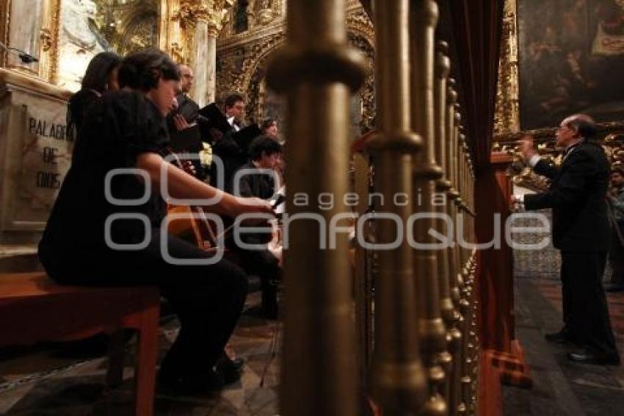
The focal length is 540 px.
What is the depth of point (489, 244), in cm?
293.9
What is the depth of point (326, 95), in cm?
73.0
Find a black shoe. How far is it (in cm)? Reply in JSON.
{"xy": [190, 384], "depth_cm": 229.7}
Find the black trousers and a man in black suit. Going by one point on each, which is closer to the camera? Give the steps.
Black trousers: at (178, 284), depth ~ 200.1 cm
Man in black suit: at (578, 236), depth ~ 321.8 cm
Compare the depths: 200.1 < 321.8
Closer to the camera: black trousers
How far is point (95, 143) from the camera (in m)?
1.956
